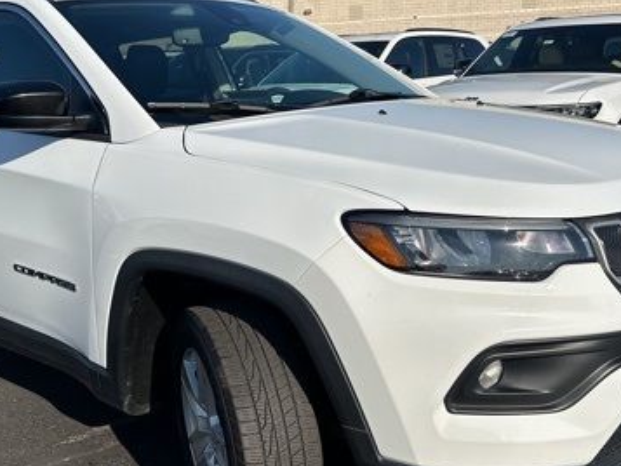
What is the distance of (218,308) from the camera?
99.2 inches

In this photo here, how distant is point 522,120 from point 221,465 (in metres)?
1.49

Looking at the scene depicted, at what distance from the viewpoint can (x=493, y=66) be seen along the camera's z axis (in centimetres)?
911

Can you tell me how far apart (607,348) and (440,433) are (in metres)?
0.45

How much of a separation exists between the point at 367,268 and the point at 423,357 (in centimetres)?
25

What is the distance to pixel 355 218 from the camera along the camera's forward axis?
213 cm

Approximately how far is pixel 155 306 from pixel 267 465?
0.71 m

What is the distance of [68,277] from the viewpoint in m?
2.92

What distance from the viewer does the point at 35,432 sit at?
3649 millimetres

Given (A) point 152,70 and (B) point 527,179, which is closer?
(B) point 527,179

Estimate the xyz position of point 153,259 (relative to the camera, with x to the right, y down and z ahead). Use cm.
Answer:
(-47, 8, 255)

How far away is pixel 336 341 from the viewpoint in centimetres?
214

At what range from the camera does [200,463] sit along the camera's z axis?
8.98ft

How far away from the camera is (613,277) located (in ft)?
7.03

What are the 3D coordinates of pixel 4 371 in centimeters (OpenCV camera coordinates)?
(-163, 73, 440)

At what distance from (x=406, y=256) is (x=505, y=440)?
50 cm

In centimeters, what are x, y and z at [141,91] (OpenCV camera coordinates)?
(-57, -48, 290)

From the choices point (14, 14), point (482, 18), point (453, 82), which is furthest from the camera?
point (482, 18)

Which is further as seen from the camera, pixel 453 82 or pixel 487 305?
pixel 453 82

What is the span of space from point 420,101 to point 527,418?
158 cm

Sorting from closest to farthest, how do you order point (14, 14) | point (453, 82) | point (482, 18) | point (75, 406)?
point (14, 14)
point (75, 406)
point (453, 82)
point (482, 18)

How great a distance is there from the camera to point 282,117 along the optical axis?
112 inches

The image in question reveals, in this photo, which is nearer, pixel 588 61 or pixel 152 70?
pixel 152 70
